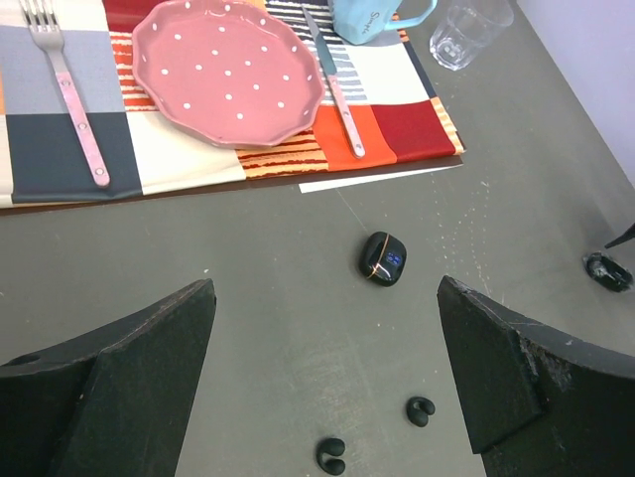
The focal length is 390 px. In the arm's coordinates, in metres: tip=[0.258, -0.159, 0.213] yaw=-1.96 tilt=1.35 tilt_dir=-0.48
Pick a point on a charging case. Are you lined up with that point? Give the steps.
Charging case: at (382, 258)
Going straight down, the gripper lands at: (240, 364)
Error right in the image ≈ 0.124 m
Error up in the image ≈ 0.102 m
Image right, in the arm's axes = (cos(yaw), sin(yaw)) = (cos(-1.96), sin(-1.96)) = (-0.379, -0.925)
Image up, in the arm's axes = (-sin(yaw), cos(yaw)) = (0.925, -0.379)
Move = error right × image right + error up × image up = 0.124 × (-0.379, -0.925) + 0.102 × (0.925, -0.379) = (0.047, -0.153) m
New position = tip + move = (0.258, -0.159) + (0.047, -0.153) = (0.305, -0.312) m
Distance to move = √(0.047² + (-0.153)²) = 0.160 m
Lined up (within 0.02 m)? 0.160 ≥ 0.02, so no
